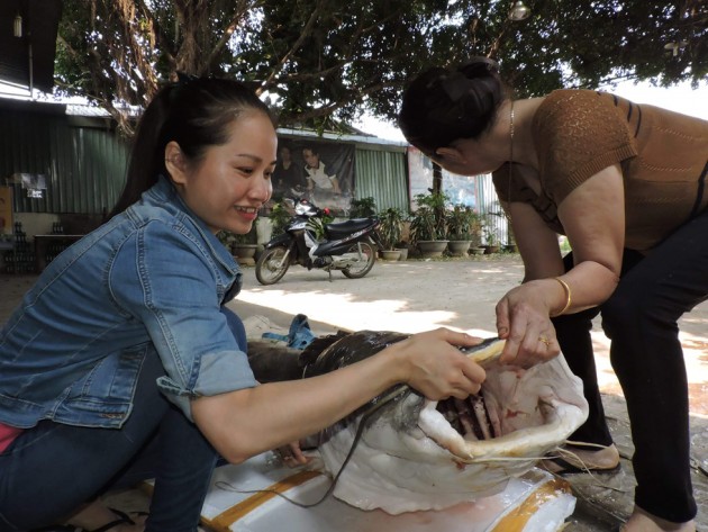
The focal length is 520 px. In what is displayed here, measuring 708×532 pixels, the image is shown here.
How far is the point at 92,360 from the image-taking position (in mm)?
1255

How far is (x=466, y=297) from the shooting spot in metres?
6.25

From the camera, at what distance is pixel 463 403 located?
147 cm

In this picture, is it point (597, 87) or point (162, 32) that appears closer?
point (162, 32)

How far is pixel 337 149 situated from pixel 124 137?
580 centimetres

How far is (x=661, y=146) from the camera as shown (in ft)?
5.07

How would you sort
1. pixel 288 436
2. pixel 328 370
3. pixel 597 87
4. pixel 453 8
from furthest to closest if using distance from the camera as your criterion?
1. pixel 597 87
2. pixel 453 8
3. pixel 328 370
4. pixel 288 436

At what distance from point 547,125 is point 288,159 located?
38.7ft

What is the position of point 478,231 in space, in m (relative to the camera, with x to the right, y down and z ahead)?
(3.57, -1.00, 15.06)

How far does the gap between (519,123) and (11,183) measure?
449 inches

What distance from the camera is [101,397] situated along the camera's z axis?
123 cm

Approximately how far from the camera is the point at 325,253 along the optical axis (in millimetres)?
8367

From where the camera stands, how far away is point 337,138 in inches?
535

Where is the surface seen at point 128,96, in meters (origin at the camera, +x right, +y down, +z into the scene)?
(-3.08, -2.32, 7.16)

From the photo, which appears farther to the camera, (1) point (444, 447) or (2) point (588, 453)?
(2) point (588, 453)

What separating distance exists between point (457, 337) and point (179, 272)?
61cm

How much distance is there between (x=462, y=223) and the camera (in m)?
14.3

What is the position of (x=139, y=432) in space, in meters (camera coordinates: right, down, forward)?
(-0.53, 0.41, 1.29)

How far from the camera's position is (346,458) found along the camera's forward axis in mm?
1406

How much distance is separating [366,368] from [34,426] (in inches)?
31.9

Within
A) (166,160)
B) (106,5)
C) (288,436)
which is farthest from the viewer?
(106,5)

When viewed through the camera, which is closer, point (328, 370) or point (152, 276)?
point (152, 276)

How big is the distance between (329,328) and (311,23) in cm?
461
